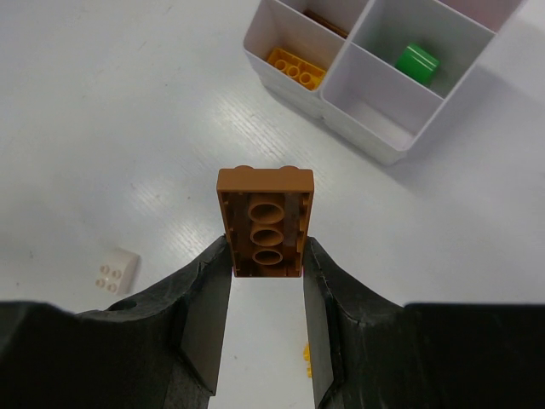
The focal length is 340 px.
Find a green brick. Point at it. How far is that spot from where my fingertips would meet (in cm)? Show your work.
Where the fingertips would meet: pixel (267, 244), depth ≈ 14.9 cm
Green brick: pixel (417, 61), depth ≈ 29.2 cm
Ahead = object depth - fingertip depth = 29.2 - 14.9 = 14.3 cm
Right of the fingertips ≈ 12.7 cm
Down from the fingertips ≈ -14.2 cm
Distance = sqrt(ahead^2 + right^2 + down^2) = sqrt(14.3^2 + 12.7^2 + (-14.2)^2) = 23.8 cm
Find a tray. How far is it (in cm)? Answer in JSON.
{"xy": [375, 145], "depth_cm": 31.4}
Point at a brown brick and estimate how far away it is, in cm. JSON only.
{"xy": [264, 221], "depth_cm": 12.3}
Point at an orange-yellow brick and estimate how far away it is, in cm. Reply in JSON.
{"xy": [294, 68], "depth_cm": 36.6}
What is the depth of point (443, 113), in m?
0.352
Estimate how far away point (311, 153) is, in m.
0.372
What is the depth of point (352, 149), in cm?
36.5
